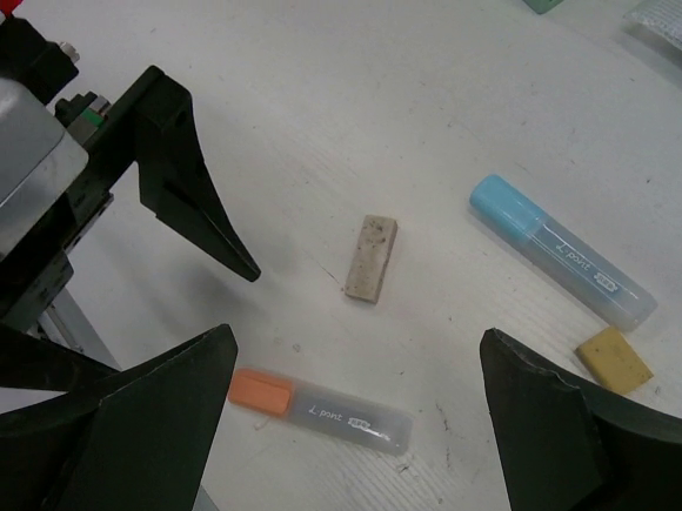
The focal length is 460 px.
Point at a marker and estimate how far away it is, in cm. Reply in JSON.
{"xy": [583, 273], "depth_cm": 25.6}
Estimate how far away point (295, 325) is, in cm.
30.4
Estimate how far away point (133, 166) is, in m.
0.377
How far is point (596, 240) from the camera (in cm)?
26.6
